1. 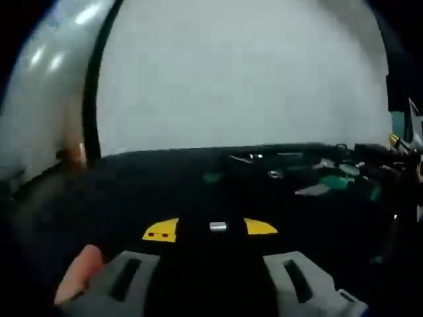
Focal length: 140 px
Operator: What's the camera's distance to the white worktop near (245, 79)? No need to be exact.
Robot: 21in.
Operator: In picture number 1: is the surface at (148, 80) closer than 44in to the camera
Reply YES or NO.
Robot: YES.
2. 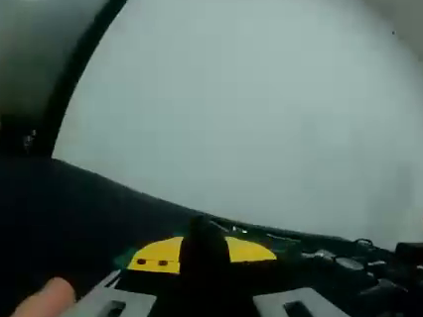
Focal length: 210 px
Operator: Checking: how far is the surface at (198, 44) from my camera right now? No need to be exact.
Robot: 26in.
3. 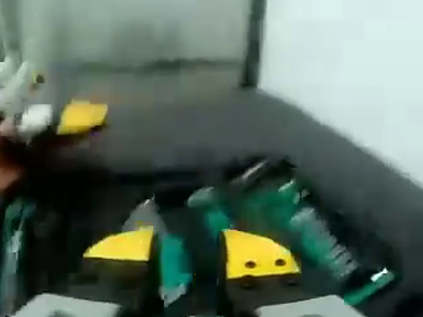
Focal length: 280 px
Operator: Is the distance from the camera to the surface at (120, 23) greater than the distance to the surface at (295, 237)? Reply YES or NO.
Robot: YES.
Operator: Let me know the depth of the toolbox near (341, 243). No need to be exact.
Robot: 10in.
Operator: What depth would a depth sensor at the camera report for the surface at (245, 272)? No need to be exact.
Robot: 3in.
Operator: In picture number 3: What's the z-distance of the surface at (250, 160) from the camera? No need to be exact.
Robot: 16in.
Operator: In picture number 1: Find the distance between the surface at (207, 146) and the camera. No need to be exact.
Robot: 23in.
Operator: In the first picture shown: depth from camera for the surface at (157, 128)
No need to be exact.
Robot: 21in.
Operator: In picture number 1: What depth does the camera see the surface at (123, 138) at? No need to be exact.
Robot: 20in.
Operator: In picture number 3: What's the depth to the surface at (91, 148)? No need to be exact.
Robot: 18in.
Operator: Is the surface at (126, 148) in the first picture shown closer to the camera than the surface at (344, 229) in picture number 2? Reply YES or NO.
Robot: YES.
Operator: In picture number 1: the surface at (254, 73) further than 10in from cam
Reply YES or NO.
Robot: YES.
